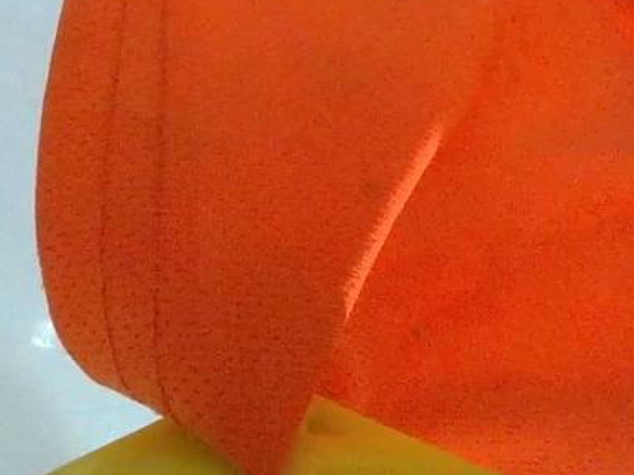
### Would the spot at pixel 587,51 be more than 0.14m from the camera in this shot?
yes

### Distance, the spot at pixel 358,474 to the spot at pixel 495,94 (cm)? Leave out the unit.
15

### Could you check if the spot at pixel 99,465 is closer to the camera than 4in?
yes

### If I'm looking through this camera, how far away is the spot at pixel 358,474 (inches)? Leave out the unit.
3

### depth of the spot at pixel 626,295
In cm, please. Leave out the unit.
22

